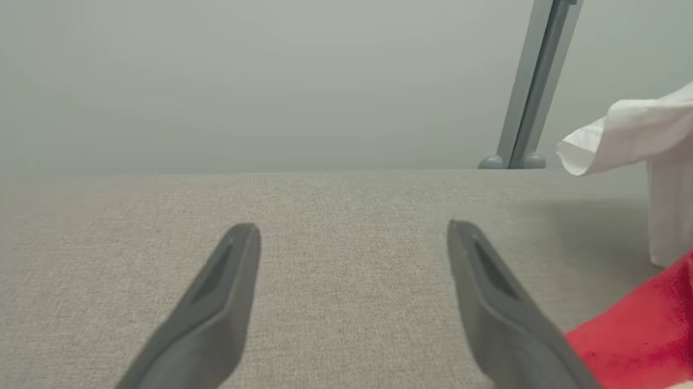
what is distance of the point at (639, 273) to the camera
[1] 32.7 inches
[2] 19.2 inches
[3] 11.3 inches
[3] 11.3 inches
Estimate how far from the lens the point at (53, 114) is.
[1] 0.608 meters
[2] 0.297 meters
[1] 0.608 meters
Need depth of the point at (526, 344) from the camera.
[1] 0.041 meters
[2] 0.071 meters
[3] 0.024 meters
[2] 0.071 meters
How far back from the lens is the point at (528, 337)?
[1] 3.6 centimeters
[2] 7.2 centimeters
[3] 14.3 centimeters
[2] 7.2 centimeters
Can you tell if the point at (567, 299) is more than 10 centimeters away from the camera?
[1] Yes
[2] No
[1] Yes
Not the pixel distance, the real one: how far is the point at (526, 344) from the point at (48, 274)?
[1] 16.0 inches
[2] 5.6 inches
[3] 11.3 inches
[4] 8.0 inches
[3] 11.3 inches
